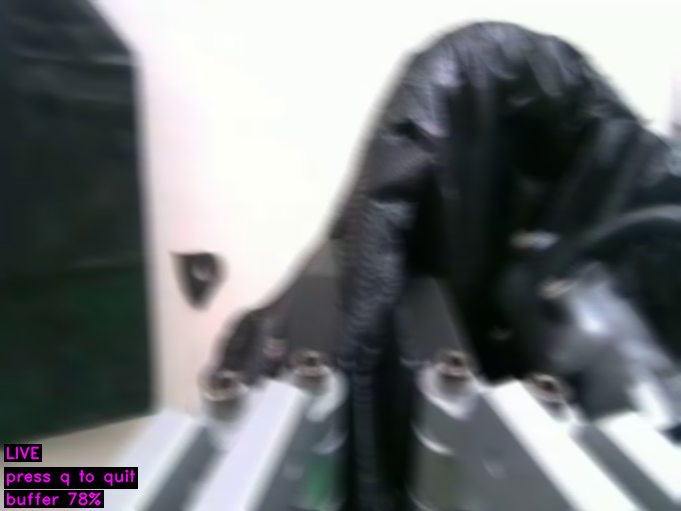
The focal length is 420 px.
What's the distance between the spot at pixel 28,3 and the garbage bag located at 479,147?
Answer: 0.322 m.
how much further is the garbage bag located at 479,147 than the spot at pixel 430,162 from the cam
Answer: 0.029 m.
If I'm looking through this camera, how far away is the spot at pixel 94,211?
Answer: 0.334 m.
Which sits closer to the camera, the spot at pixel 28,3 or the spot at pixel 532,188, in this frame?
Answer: The spot at pixel 532,188.
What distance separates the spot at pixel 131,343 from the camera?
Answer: 0.368 m.
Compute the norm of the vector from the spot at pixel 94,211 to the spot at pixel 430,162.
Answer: 0.308 m.
